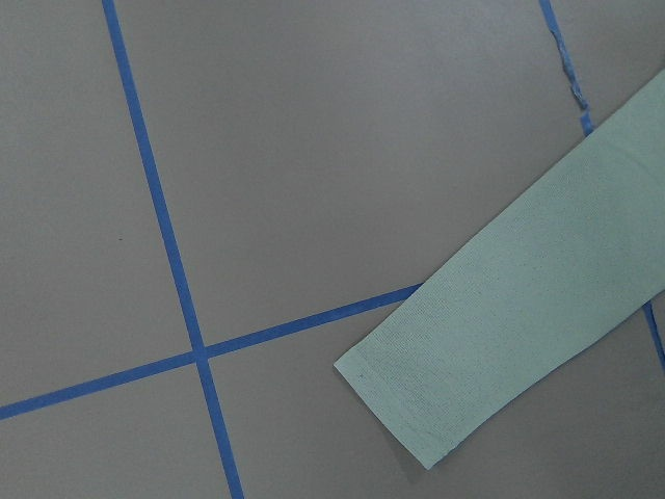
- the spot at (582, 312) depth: 443 millimeters.
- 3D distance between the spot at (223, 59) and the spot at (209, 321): 235 millimeters.
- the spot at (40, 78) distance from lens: 423 millimeters.
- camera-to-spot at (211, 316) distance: 416 millimeters.
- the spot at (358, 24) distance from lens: 452 millimeters.
